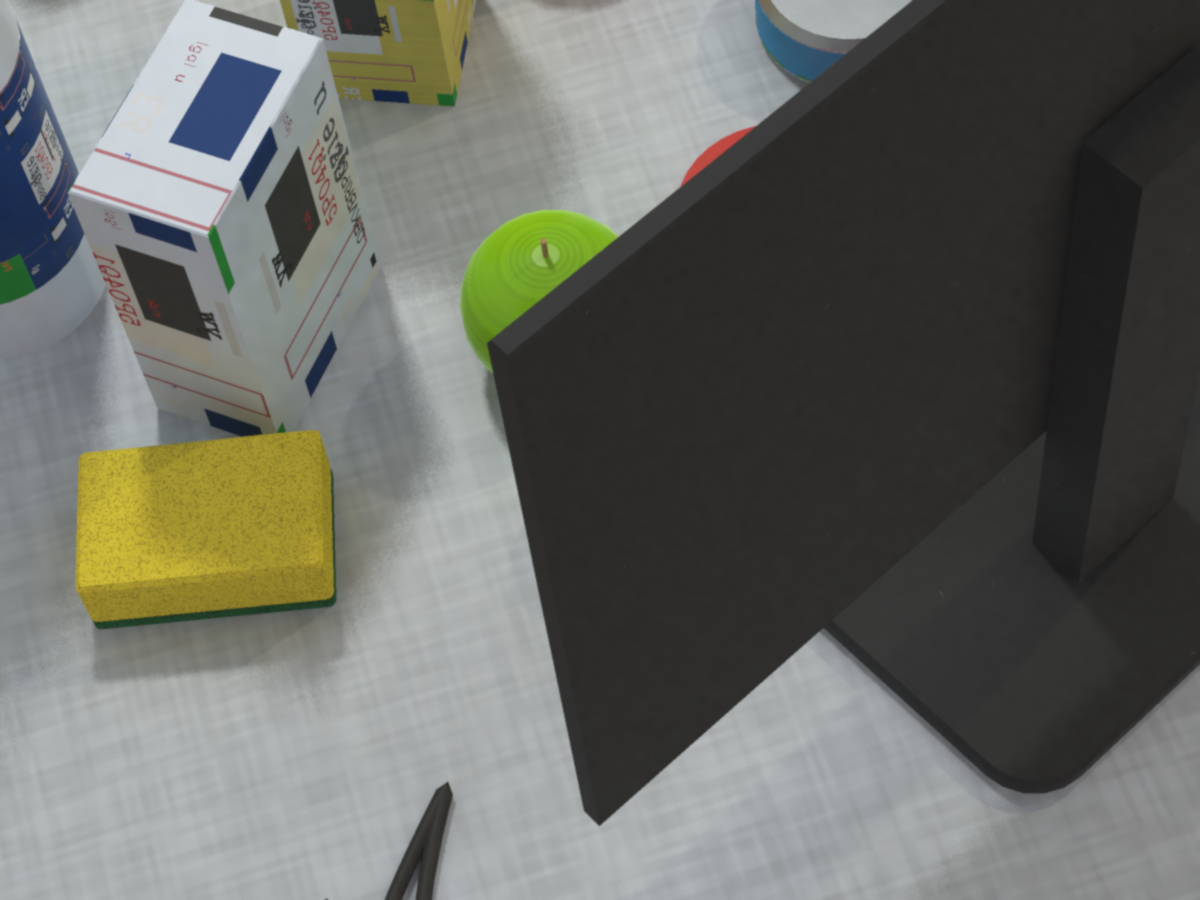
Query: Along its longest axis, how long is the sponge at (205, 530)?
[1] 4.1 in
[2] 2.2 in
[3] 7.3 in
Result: 1
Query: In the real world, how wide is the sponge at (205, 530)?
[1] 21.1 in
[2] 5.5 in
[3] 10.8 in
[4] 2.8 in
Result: 4
